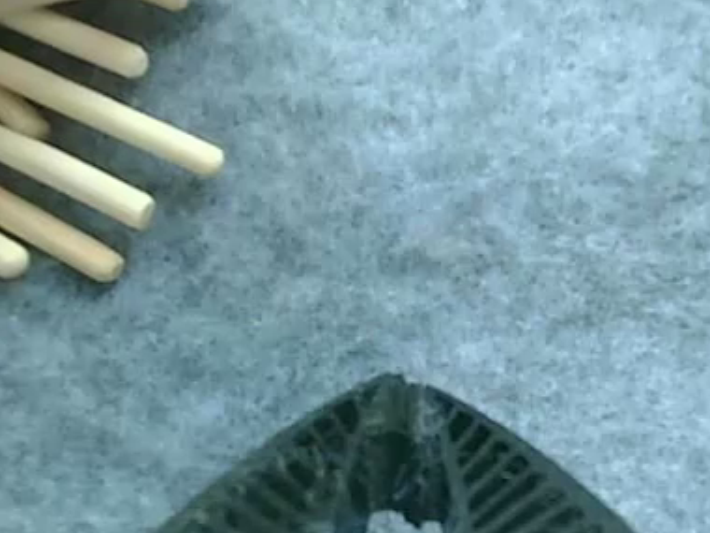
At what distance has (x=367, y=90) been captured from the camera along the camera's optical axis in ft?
0.476

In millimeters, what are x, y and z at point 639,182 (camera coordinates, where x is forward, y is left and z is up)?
(136, -48, 14)

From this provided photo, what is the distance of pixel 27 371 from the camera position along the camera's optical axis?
0.481 feet

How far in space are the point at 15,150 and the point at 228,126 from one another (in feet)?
0.110

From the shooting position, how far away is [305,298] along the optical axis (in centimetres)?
14.2

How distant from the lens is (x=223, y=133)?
147 millimetres

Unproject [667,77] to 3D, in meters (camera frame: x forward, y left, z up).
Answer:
(0.138, -0.053, 0.032)

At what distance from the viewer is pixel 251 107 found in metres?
0.147

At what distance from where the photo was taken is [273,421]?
0.140 metres

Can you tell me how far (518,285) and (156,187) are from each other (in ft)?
0.208

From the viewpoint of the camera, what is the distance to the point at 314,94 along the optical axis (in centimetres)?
14.6

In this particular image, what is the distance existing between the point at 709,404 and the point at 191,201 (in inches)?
3.62

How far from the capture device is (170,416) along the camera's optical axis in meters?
0.143

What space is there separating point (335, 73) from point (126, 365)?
0.196 ft

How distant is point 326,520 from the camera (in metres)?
0.098

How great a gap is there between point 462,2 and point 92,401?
0.091 meters

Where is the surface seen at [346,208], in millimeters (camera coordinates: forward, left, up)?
(143, 1, 10)

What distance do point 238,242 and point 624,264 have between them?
65mm
